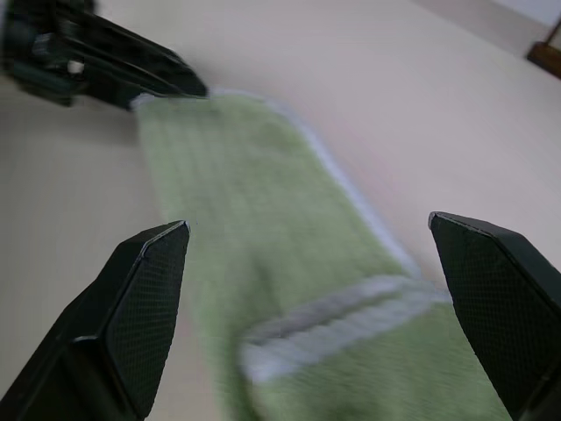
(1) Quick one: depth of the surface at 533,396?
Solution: about 6.3 centimeters
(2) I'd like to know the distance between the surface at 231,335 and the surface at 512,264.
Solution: about 10.4 centimeters
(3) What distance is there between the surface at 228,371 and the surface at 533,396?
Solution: about 9.5 centimeters
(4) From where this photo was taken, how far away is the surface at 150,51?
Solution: about 19.7 centimeters
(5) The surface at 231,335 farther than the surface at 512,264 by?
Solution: about 7.1 centimeters
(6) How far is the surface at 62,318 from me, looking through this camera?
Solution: about 5.9 centimeters
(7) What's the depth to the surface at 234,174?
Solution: about 20.8 centimeters
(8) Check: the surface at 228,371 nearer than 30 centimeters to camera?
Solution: yes
